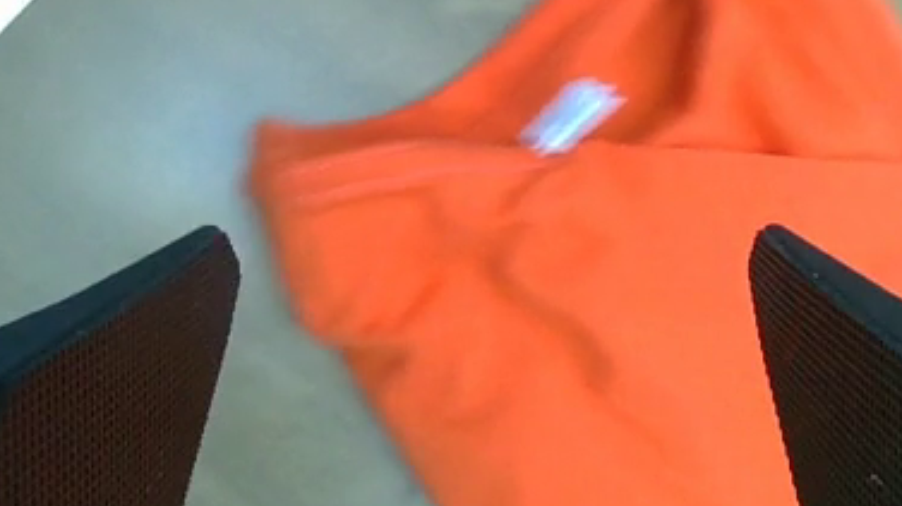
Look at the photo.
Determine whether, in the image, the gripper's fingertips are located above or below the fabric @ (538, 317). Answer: above
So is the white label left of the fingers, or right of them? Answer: right
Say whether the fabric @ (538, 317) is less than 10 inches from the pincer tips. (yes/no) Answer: yes
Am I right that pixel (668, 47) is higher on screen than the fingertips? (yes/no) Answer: yes
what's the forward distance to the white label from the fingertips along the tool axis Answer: ~4 inches
